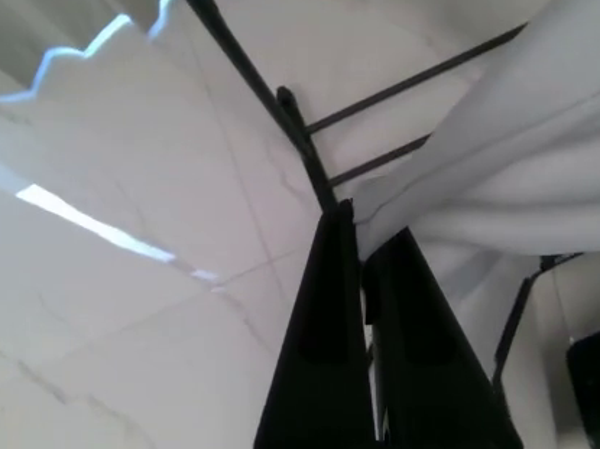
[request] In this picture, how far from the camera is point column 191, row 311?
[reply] 41.7 inches
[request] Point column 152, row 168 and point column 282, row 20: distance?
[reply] 20.0 inches
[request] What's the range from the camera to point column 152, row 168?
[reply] 47.1 inches
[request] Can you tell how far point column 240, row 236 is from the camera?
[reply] 42.6 inches
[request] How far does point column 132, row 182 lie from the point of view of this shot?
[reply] 47.4 inches
